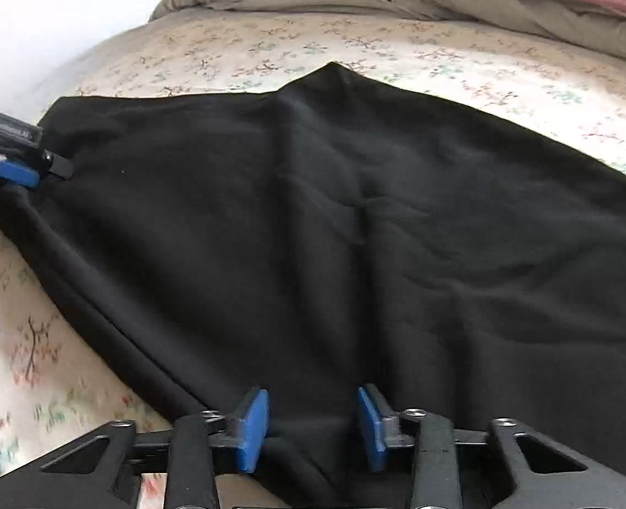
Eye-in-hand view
z offset the surface at (180, 10) from the surface at (193, 371)	73.0 cm
est. distance the surface at (217, 326) to the surface at (193, 371)	2.3 cm
Euclidean the surface at (250, 75)–the surface at (159, 189)	27.2 cm
the surface at (217, 326) camera depth	17.0 cm
